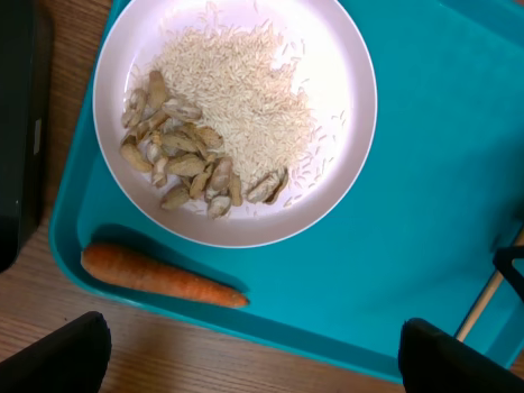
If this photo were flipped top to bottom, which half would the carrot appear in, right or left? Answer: left
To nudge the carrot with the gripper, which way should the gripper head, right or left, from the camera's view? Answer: left
